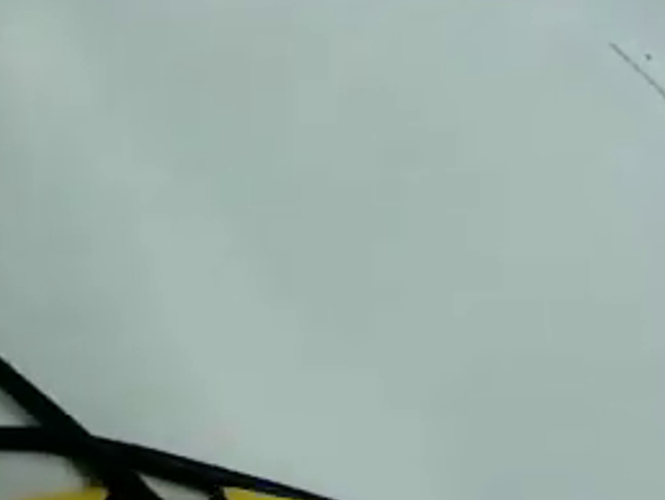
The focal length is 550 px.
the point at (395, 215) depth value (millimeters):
194
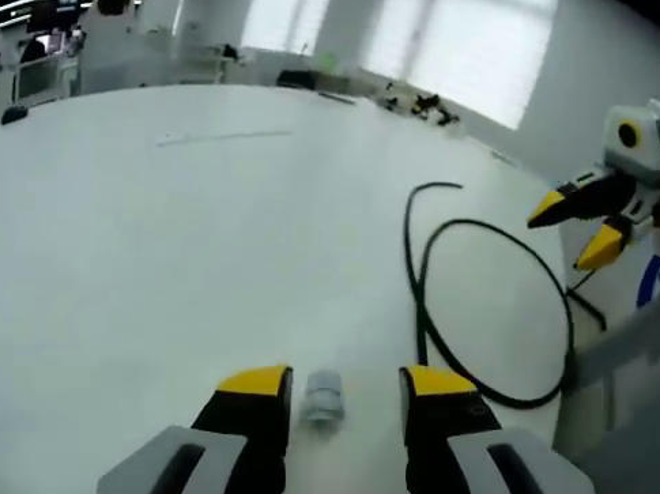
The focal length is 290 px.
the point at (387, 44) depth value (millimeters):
2161
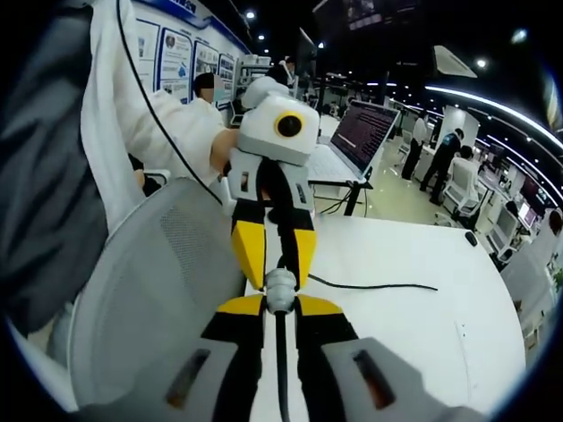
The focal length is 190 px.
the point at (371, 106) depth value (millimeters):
525
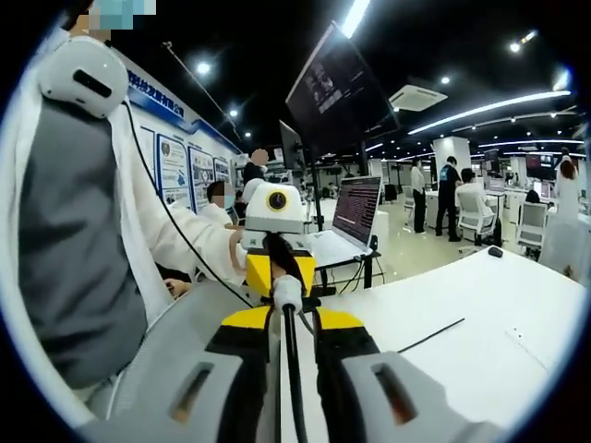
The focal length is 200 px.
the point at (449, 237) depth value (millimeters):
2807
